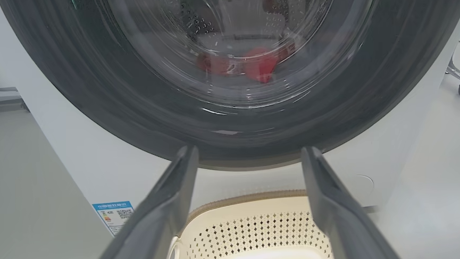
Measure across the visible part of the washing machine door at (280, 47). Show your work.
True span ≈ 45.4 cm
Edges: (24, 47), (443, 47)
Span in the image = 443 − 24 = 419 px
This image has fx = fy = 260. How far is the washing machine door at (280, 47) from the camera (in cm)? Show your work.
Depth = focal length × true span ÷ span in the image = 260 × 45.4 ÷ 419 = 28.2 cm
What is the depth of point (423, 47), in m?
0.29
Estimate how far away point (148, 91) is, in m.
0.32
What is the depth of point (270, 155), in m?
0.37
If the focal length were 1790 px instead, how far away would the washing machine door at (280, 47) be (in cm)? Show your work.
Depth = focal length × true span ÷ span in the image = 1790 × 45.4 ÷ 419 = 194.0 cm
